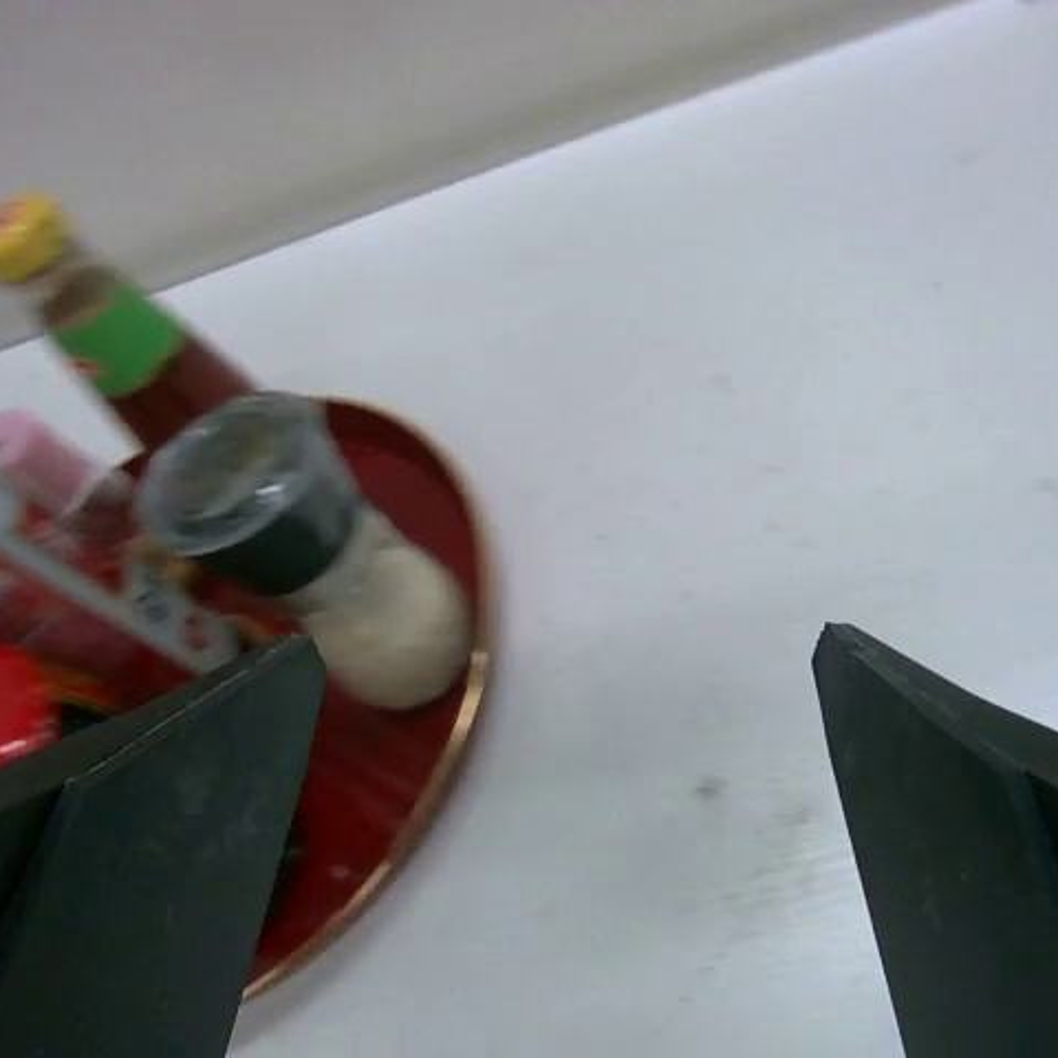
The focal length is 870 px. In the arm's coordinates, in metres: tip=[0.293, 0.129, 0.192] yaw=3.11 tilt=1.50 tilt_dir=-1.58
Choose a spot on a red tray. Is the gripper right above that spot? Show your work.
Red tray: at (382, 770)
Where the gripper would land: (754, 888)
Offset right in the picture ≈ -0.139 m
Offset up in the picture ≈ 0.055 m
Picture right, in the arm's axes = (cos(yaw), sin(yaw)) = (cos(3.11), sin(3.11)) = (-1.000, 0.032)
Picture up, in the arm's axes = (-sin(yaw), cos(yaw)) = (-0.032, -1.000)
Move = offset right · picture right + offset up · picture up = -0.139 · (-1.000, 0.032) + 0.055 · (-0.032, -1.000) = (0.137, -0.059) m
Target = tip + move = (0.293, 0.129) + (0.137, -0.059) = (0.430, 0.070) m
Length of the move = √(0.137² + (-0.059)²) = 0.149 m
Lined up (within 0.02 m)? 0.149 ≥ 0.02, so no
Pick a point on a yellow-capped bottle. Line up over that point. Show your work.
Yellow-capped bottle: at (128, 347)
Where the gripper would land: (754, 888)
Offset right in the picture ≈ -0.173 m
Offset up in the picture ≈ 0.162 m
Picture right, in the arm's axes = (cos(yaw), sin(yaw)) = (cos(3.11), sin(3.11)) = (-1.000, 0.032)
Picture up, in the arm's axes = (-sin(yaw), cos(yaw)) = (-0.032, -1.000)
Move = offset right · picture right + offset up · picture up = -0.173 · (-1.000, 0.032) + 0.162 · (-0.032, -1.000) = (0.168, -0.168) m
Target = tip + move = (0.293, 0.129) + (0.168, -0.168) = (0.461, -0.039) m
Length of the move = √(0.168² + (-0.168)²) = 0.238 m
Lined up already (within 0.02 m)? 0.238 ≥ 0.02, so no
